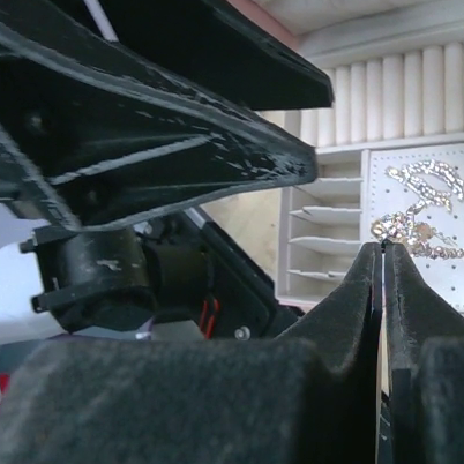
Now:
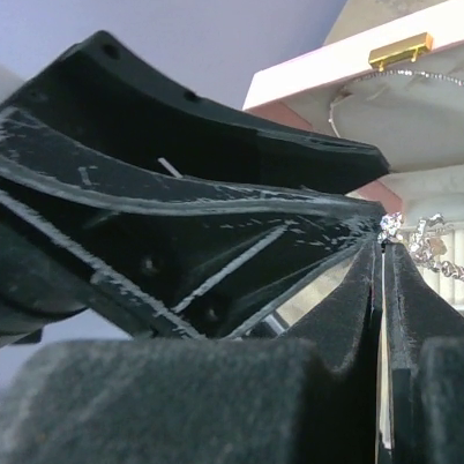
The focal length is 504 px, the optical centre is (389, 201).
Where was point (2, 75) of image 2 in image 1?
out of view
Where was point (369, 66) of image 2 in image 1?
out of view
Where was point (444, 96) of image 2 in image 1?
out of view
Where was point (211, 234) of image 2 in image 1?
moved
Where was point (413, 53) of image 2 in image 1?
out of view
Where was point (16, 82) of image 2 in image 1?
out of view
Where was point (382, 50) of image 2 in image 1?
out of view
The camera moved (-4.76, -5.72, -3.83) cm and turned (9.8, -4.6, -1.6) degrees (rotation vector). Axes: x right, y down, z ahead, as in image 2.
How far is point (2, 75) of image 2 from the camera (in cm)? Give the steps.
Match in image 1: out of view, so can't triangulate
Depth ≈ 16.9 cm
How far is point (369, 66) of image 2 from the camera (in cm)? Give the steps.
Match in image 1: out of view, so can't triangulate
Depth ≈ 23.8 cm
